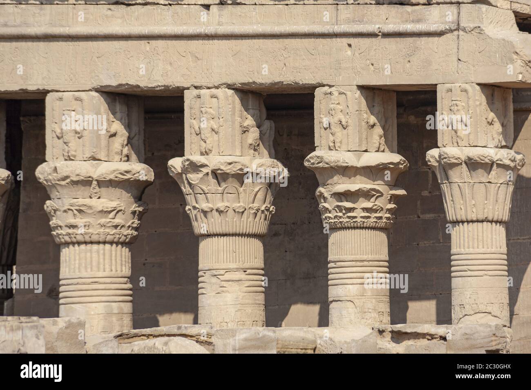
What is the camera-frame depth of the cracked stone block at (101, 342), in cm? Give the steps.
Opposite edges: (85, 344), (118, 344)
Actual size across the line of sight ≈ 39.8 cm
Size in the image = 118 - 85 = 33 px
Focal length ≈ 1560 px
Distance from the camera = focal length · actual size / size in the image = 1560 · 39.8 / 33 = 1881.5 cm
